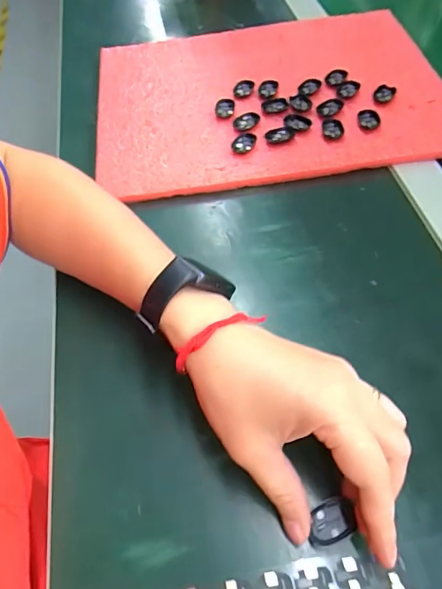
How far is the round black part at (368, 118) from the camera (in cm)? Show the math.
Edge pixels: (357, 120), (380, 120)
Real size ≈ 2.2 cm
Size in pixels = 380 - 357 = 23 px
Focal length ≈ 430 px
Depth = focal length × real size / size in pixels = 430 × 2.2 / 23 = 41.1 cm
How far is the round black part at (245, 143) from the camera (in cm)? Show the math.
Edge pixels: (231, 143), (255, 143)
Real size ≈ 2.2 cm
Size in pixels = 255 - 231 = 24 px
Depth = focal length × real size / size in pixels = 430 × 2.2 / 24 = 39.4 cm
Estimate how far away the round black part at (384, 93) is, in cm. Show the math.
Edge pixels: (373, 94), (395, 94)
Real size ≈ 2.2 cm
Size in pixels = 395 - 373 = 22 px
Depth = focal length × real size / size in pixels = 430 × 2.2 / 22 = 43.0 cm
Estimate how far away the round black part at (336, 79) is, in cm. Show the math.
Edge pixels: (324, 78), (346, 78)
Real size ≈ 2.3 cm
Size in pixels = 346 - 324 = 22 px
Depth = focal length × real size / size in pixels = 430 × 2.3 / 22 = 45.0 cm
